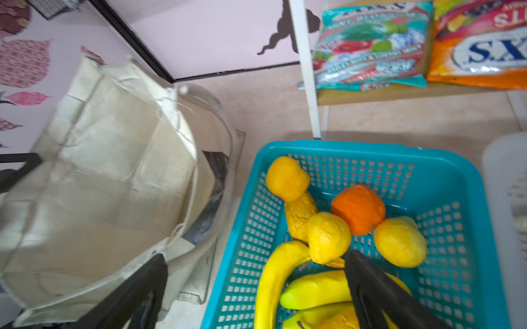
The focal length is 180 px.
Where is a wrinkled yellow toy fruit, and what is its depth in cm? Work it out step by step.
Position in the image: (286, 178)
Edge pixels: (271, 164), (301, 194)
Size in pixels = √((301 − 271)² + (194 − 164)²) = 42 px
True size ≈ 6.2 cm
Depth = focal length × true size ÷ size in pixels = 180 × 6.2 ÷ 42 = 26.6 cm
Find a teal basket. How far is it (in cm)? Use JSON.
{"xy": [427, 184], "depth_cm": 23.4}
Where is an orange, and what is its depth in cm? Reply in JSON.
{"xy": [357, 204], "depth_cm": 25.2}
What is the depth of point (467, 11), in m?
0.181
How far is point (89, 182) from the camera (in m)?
0.312
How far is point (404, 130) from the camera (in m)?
0.338
